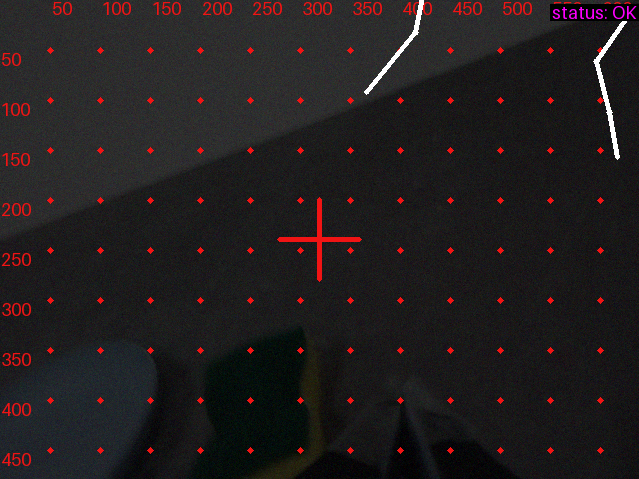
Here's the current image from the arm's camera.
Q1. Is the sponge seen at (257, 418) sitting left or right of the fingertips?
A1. left

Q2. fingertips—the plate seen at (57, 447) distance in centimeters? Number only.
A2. 37.3

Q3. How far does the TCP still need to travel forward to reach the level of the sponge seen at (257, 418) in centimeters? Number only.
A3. 14.9

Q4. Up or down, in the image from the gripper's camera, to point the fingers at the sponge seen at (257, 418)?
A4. down

